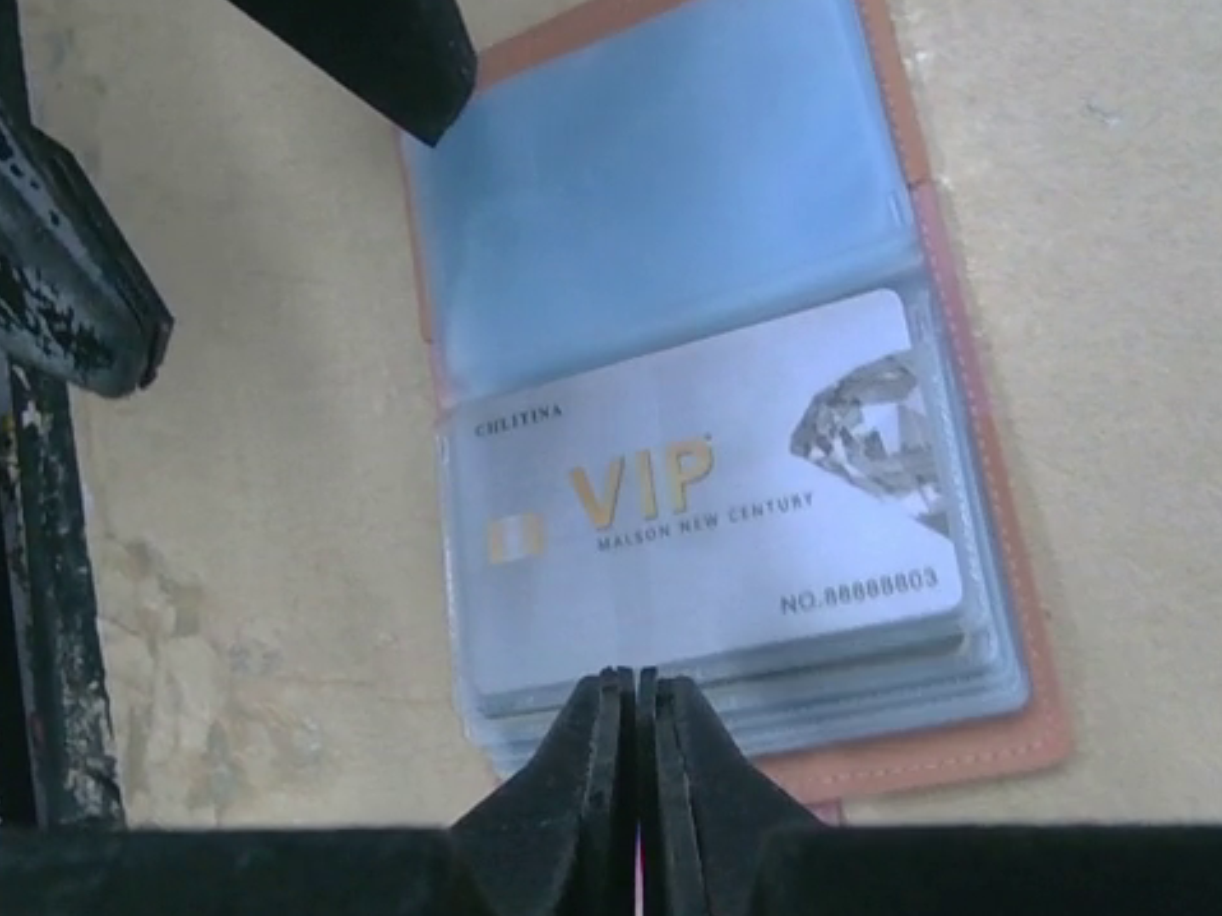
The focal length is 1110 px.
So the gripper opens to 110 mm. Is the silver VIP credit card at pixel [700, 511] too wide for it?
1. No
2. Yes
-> 1
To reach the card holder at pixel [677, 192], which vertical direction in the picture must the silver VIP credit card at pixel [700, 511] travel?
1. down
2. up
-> 2
